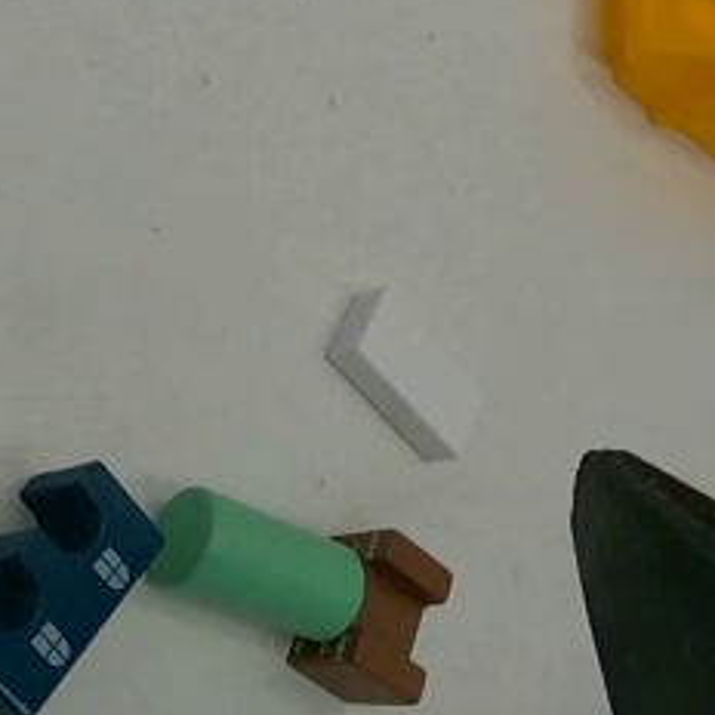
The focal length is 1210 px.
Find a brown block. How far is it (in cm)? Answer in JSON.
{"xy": [365, 667], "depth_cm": 34.6}
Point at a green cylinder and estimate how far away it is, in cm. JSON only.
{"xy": [229, 556], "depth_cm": 32.3}
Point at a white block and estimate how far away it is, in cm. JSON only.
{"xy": [402, 371], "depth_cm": 40.9}
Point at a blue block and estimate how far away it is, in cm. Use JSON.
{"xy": [50, 580], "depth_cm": 28.3}
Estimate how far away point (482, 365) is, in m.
0.458
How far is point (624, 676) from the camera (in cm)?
13.1
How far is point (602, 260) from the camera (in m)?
0.530
